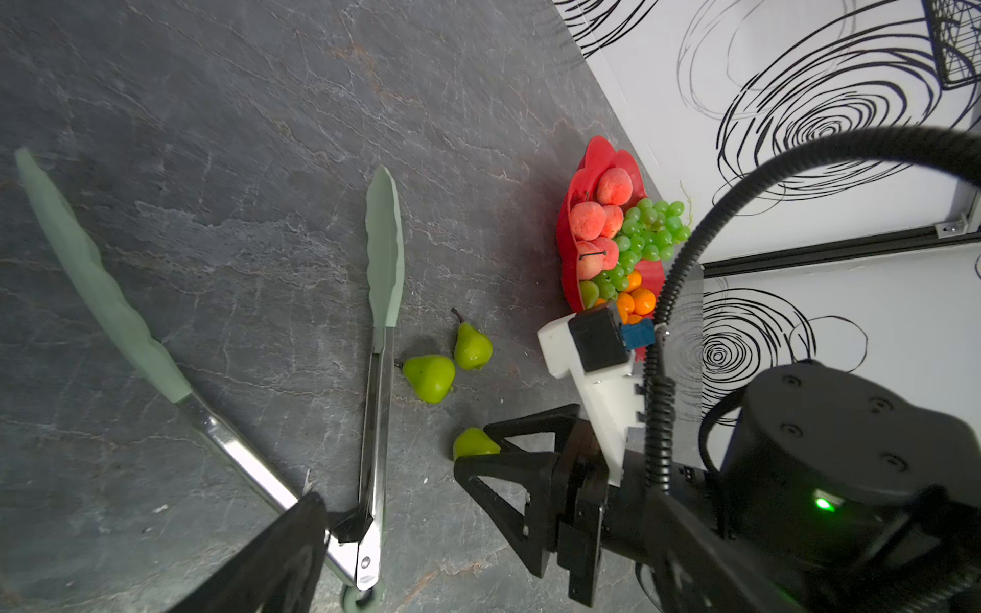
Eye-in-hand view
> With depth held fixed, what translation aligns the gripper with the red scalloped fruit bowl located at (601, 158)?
5in right, 2in up
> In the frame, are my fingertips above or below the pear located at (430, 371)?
below
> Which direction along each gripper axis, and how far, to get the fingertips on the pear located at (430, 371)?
1in left, 2in down, 5in forward
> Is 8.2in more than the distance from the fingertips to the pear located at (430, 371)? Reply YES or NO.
YES
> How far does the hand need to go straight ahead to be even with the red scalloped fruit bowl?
~15in
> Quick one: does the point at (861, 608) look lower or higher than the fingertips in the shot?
lower
